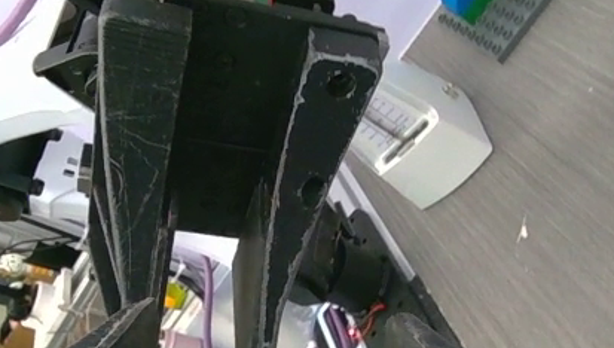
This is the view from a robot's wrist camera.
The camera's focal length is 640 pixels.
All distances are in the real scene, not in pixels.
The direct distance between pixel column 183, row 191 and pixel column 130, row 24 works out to 7.0 cm.
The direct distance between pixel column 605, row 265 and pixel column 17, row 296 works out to 133.2 cm.
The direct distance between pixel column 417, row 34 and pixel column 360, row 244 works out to 27.6 cm.
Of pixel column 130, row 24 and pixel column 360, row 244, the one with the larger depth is pixel column 360, row 244.
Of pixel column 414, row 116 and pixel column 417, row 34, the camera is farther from pixel column 417, row 34.
